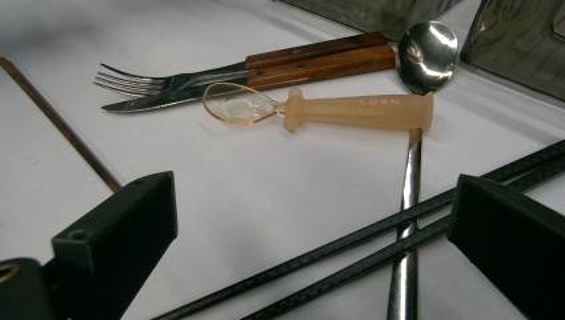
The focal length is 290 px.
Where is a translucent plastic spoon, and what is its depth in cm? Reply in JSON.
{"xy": [236, 103], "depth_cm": 18.9}
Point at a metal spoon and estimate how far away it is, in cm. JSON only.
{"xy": [427, 50], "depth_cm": 17.1}
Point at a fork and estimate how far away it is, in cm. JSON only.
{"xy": [132, 84], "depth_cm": 22.1}
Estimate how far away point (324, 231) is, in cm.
12.9
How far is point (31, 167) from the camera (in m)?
0.18
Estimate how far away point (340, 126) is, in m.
0.17
